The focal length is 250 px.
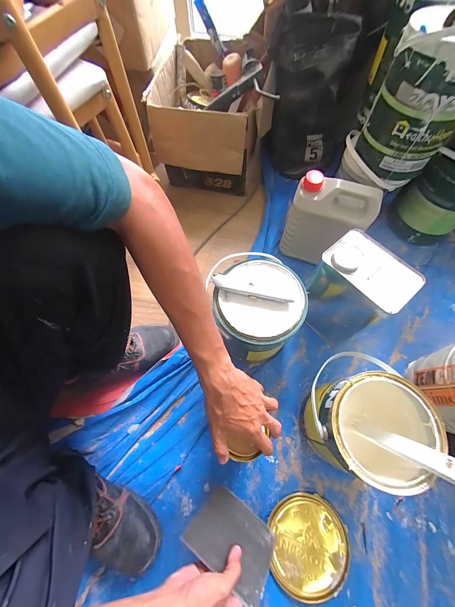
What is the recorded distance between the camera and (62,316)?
249 millimetres

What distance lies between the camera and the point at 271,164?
32.33 inches

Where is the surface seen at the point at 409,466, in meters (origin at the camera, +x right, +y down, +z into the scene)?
(0.296, 0.265, 0.404)

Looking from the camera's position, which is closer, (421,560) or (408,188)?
(421,560)

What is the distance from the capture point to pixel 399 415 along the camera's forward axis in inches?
17.03

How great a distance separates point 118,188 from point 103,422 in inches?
20.45

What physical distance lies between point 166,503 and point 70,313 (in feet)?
1.515

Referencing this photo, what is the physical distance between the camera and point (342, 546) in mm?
458

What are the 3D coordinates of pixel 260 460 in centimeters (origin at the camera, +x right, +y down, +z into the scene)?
(7.0, 33.1, 52.3)

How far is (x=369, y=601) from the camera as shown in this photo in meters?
0.436

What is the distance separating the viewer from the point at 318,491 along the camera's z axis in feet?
1.634

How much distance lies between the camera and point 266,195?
796 millimetres

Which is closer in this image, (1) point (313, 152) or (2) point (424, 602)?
(2) point (424, 602)

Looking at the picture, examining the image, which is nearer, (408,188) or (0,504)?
(0,504)

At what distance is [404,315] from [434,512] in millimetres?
410

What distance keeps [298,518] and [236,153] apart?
0.823 metres

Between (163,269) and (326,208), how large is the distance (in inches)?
17.11

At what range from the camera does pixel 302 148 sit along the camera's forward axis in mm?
760

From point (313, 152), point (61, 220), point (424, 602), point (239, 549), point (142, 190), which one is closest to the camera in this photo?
point (61, 220)

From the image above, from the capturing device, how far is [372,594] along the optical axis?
17.23 inches

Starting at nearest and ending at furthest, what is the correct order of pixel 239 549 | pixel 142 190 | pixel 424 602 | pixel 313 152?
pixel 142 190 → pixel 239 549 → pixel 424 602 → pixel 313 152

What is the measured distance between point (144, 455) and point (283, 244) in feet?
1.977

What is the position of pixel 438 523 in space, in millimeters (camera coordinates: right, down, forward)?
(403, 420, 474)
